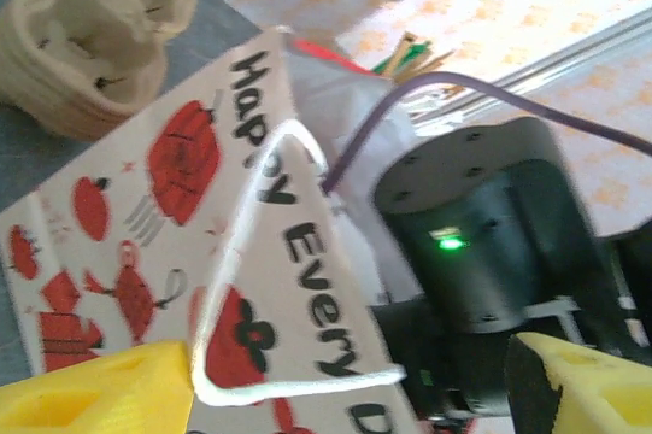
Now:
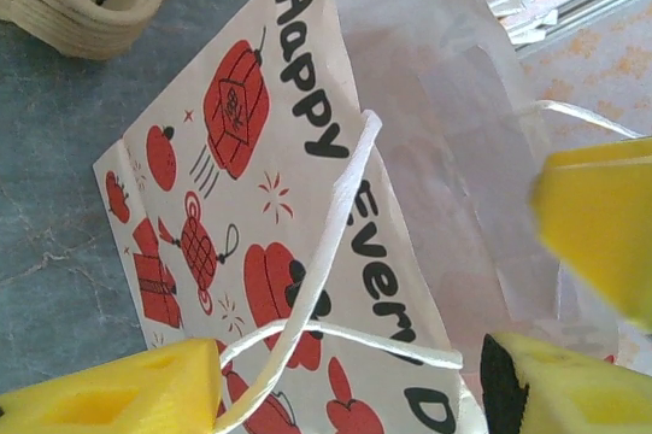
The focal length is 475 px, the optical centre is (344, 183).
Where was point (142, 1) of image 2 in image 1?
[141, 96]
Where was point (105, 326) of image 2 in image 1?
hidden
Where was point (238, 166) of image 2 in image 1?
moved
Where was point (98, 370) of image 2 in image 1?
on the gripper
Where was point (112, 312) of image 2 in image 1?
hidden
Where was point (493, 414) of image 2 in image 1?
on the gripper
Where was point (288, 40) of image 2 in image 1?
moved
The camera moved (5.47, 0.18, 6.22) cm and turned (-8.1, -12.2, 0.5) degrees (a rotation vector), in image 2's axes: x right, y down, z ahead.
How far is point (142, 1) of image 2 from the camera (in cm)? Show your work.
In image 1: (141, 96)
Lens distortion: small
Corrected for the turn = (141, 96) rotated by (8.1, 12.2, -0.5) degrees = (246, 34)
Disparity in x = 246 - 142 = 104 px
Pixels from centre = 246 - 344 = -98 px
Depth = (focal length · move right - pixels from centre · move ahead) / disparity = (475 · 5.47 - (-98) · 6.22) / 104 = (2598.25 - (-609.56)) / 104 = 3207.81 / 104 = 30.8 cm
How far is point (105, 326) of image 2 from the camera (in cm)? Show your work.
In image 1: hidden, so can't triangulate
Depth ≈ 31.5 cm
